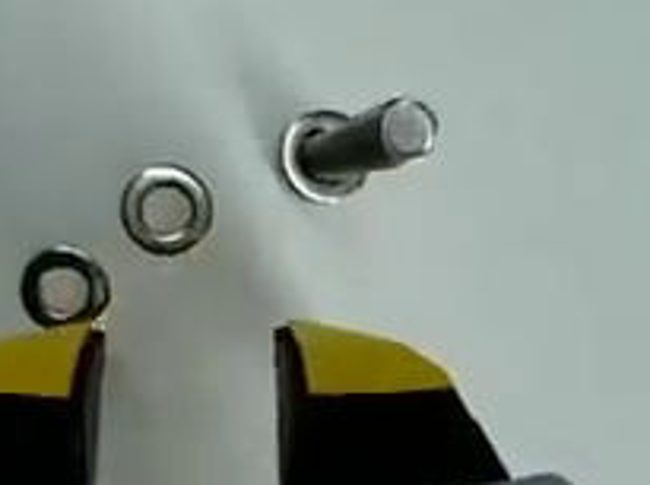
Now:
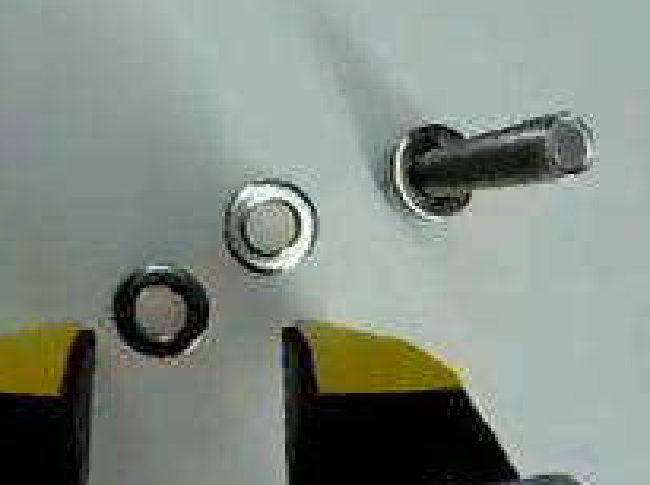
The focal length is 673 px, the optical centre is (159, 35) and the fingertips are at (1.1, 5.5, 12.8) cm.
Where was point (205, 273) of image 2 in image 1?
[104, 254]
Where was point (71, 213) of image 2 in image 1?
out of view
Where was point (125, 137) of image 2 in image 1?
[31, 128]
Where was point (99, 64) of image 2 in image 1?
[8, 61]
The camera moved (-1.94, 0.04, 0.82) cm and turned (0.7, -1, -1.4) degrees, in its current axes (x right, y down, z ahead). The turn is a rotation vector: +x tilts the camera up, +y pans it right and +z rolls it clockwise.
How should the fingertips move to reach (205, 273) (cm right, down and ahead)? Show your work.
Match in image 1: (104, 254)
Lens distortion: small
With the camera's turn undone = (104, 254) rotated by (-0.7, 1, 1.4) degrees = (110, 262)
Parallax in x = 110 - 205 = -95 px
Pixels from centre = 110 - 159 = -49 px
Depth = (focal length × move right - pixels from centre × move ahead) / parallax = (673 × (-1.94) - (-49) × 0.82) / (-95) = (-1305.62 - (-40.18)) / (-95) = -1265.44 / (-95) = 13.3 cm
Right of the camera ≈ 1.0 cm
Down from the camera ≈ 5.0 cm
Offset = (right, down, depth) - fingertips = (1.0, 5.0, 13.3) - (1.1, 5.5, 12.8) = (-0.1, -0.5, 0.5) cm
Is that point where the fingertips would close? maybe
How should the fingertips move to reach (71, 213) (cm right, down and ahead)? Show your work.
Match in image 1: out of view, so can't triangulate
Depth by eye ≈ 13.4 cm
Right of the camera ≈ -1.8 cm
Down from the camera ≈ 3.7 cm
Offset = (right, down, depth) - fingertips = (-1.8, 3.7, 13.4) - (1.1, 5.5, 12.8) = (-2.9, -1.8, 0.6) cm
Is that point where the fingertips would close? no
